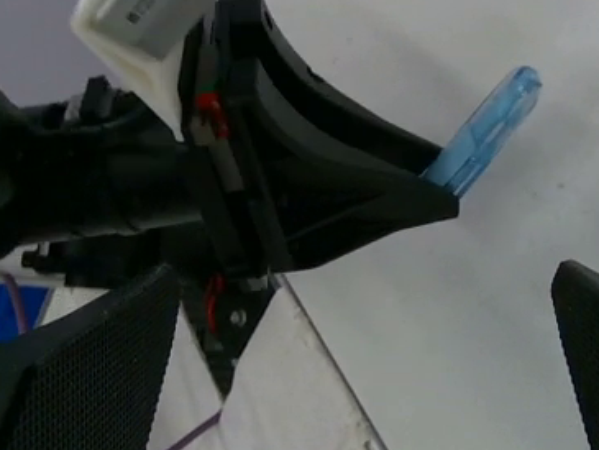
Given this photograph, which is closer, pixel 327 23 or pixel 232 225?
pixel 232 225

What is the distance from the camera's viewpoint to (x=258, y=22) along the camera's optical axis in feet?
0.809

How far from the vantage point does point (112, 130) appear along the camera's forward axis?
0.818ft

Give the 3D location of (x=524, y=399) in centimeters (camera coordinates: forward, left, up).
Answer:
(31.2, -11.1, -8.6)

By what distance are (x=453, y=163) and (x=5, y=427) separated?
0.226 meters

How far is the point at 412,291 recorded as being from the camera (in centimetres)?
38.4

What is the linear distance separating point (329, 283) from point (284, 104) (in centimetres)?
23.3

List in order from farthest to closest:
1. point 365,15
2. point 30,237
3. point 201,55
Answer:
point 365,15, point 30,237, point 201,55

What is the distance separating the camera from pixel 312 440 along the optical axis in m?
0.434

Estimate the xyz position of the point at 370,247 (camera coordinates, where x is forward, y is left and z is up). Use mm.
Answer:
(420, -46, -14)

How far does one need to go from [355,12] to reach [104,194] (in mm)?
283

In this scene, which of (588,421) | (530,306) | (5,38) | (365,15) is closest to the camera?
(588,421)

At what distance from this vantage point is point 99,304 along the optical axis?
122 mm

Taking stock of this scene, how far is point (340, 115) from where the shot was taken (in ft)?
0.909

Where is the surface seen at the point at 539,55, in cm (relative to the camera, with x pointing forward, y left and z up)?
(32.9, -12.8, 9.1)

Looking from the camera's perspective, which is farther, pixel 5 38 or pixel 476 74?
pixel 5 38

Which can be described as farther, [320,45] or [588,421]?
[320,45]

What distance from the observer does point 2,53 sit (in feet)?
2.252

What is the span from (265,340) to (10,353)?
1.329 ft

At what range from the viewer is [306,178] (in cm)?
25.1

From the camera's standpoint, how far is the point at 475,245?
349mm

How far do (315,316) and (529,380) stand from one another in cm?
17.9

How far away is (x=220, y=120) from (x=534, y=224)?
17.9cm
